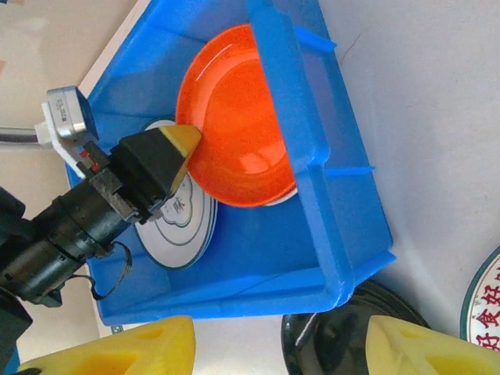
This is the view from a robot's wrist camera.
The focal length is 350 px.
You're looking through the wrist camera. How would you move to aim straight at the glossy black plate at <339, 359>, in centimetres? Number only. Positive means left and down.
[-5.1, +17.3]

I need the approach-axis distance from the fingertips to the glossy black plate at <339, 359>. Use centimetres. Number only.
13.5

